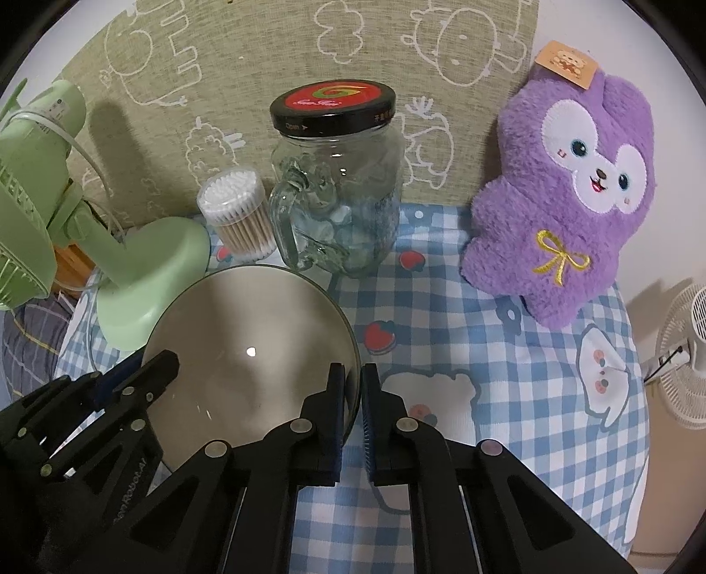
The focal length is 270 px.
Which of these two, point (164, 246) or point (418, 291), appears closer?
point (418, 291)

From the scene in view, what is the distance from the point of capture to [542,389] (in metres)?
0.16

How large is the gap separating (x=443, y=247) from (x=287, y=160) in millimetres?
155

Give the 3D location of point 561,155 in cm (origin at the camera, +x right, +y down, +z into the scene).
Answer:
(12.8, -9.0, 10.9)

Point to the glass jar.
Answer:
(340, 186)

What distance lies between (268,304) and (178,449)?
103 millimetres

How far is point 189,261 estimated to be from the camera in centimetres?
23.1

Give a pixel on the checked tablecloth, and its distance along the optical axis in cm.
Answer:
[486,353], 18.0 cm

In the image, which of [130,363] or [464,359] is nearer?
[130,363]

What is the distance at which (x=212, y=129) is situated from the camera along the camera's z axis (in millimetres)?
191

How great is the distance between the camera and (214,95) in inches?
6.30

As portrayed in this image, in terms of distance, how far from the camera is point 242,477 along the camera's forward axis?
0.06m

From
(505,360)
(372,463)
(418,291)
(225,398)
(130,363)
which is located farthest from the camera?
(418,291)

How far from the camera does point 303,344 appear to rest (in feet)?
0.52

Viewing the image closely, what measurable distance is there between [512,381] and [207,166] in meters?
0.34

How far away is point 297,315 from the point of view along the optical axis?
0.506ft

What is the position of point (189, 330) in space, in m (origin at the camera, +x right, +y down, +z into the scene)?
(-0.100, 0.017, 0.147)

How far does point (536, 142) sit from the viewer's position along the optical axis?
11.8 cm

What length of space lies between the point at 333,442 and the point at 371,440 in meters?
0.01
